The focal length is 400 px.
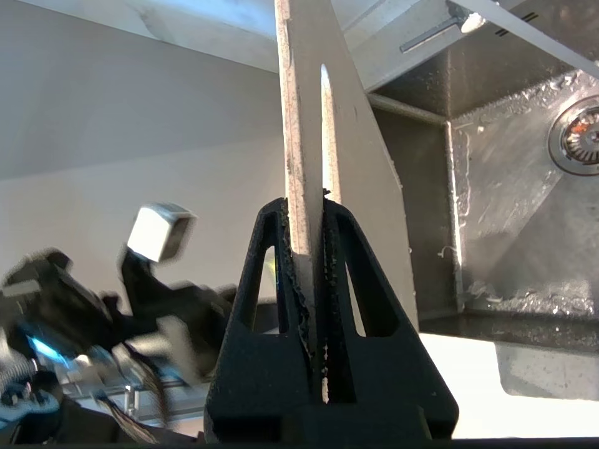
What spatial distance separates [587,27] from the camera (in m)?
0.549

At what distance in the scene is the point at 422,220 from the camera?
0.757 metres

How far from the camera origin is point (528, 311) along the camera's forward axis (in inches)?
26.15

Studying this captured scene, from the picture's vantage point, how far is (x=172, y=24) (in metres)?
0.646

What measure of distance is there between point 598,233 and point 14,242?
82.3 cm

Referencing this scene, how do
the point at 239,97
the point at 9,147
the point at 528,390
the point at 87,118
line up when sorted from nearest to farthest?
the point at 528,390 < the point at 9,147 < the point at 87,118 < the point at 239,97

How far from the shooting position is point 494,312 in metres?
0.709

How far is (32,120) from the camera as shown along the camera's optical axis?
0.564 meters

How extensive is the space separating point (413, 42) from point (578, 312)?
1.466 feet

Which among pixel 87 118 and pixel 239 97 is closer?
pixel 87 118

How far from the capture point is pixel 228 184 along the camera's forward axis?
74.5cm

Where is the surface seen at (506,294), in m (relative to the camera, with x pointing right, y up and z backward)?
(0.339, -0.116, -0.696)

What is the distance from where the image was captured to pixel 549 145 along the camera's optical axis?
664 millimetres

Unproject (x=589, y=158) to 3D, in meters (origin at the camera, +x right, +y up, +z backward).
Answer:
(0.417, 0.095, -0.620)

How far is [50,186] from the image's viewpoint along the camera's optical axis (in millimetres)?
570

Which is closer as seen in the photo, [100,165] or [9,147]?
[9,147]

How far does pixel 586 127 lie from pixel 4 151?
2.771ft

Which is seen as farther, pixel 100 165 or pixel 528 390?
pixel 100 165

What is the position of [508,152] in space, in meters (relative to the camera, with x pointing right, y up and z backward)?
(0.351, 0.122, -0.715)

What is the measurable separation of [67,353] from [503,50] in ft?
2.137

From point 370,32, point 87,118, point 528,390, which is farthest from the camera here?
point 370,32

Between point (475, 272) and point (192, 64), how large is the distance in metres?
0.630

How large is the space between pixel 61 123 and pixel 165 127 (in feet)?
0.536
